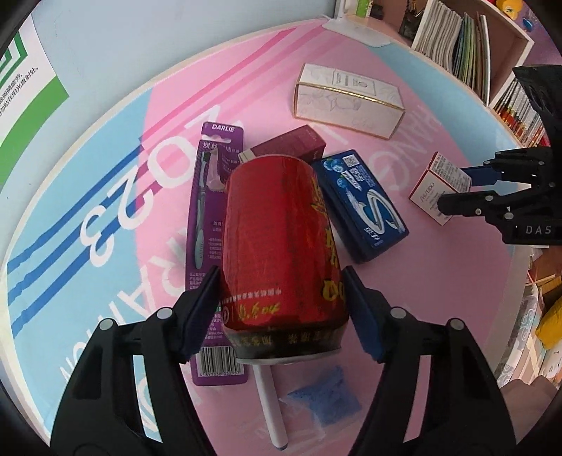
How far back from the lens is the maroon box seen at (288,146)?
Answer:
It's 16.3 centimetres away.
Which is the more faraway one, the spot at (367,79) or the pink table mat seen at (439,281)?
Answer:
Farther: the spot at (367,79)
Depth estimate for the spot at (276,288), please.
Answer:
Close to 8.3 centimetres.
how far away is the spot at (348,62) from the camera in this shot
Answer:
Estimated at 27.5 centimetres.
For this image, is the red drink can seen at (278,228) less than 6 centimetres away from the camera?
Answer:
No
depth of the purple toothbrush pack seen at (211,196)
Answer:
Roughly 15.8 centimetres.
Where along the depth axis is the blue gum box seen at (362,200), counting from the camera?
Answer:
The blue gum box seen at (362,200) sits about 15.6 centimetres away.
